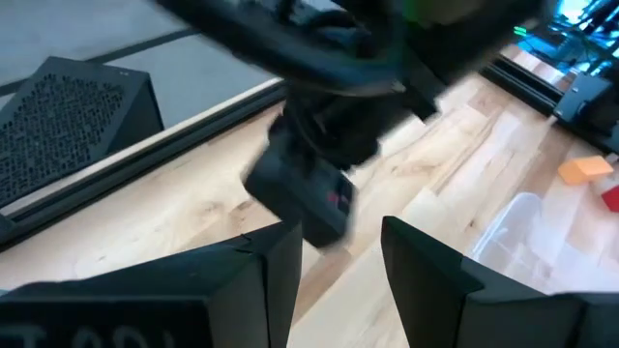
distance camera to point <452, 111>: 52 centimetres
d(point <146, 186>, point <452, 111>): 46 centimetres
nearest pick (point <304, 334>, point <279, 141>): point <279, 141>
